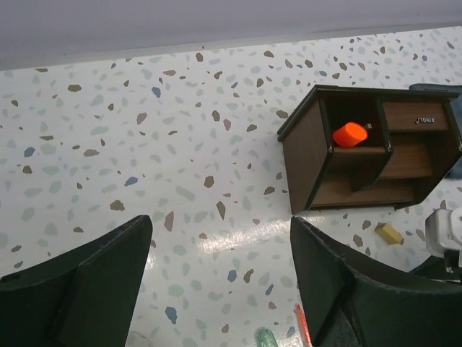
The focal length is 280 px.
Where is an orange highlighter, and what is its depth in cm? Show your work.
Pixel: (351, 134)
Opposite edges: (337, 143), (362, 127)
Size in the image = sqrt((362 - 337)**2 + (143 - 127)**2) = 30 px
Actual size ~ 3.3 cm
Depth = focal length * actual size / size in the image = 280 * 3.3 / 30 = 30.8 cm
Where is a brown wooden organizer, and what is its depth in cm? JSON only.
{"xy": [411, 148], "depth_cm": 38.6}
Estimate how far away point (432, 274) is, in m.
0.35
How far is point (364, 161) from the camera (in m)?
0.36
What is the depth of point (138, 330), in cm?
33.8
